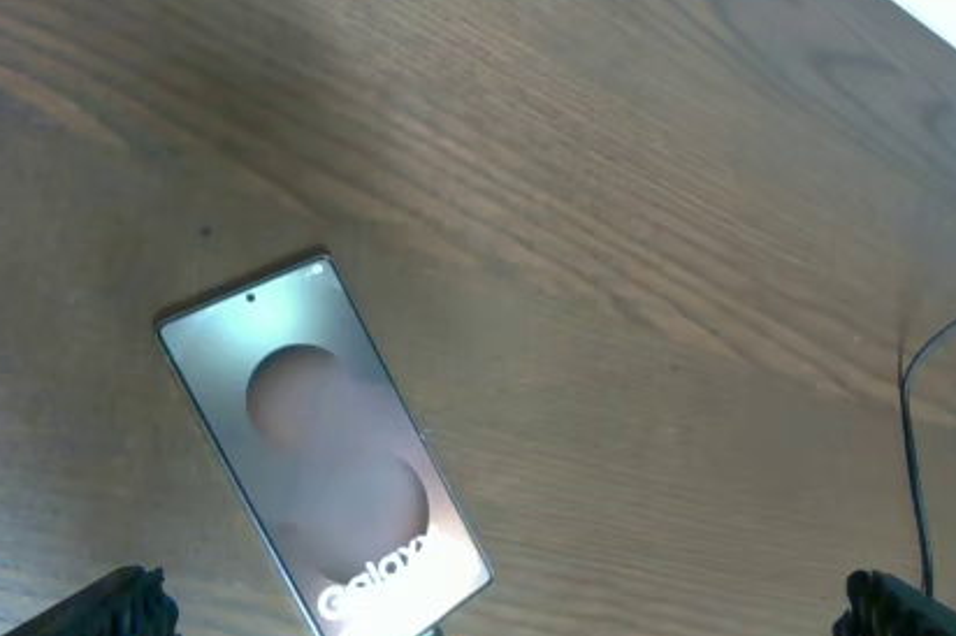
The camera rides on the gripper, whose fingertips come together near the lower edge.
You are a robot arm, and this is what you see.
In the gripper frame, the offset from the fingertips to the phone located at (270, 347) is 103 mm to the left, 61 mm down and 202 mm forward.
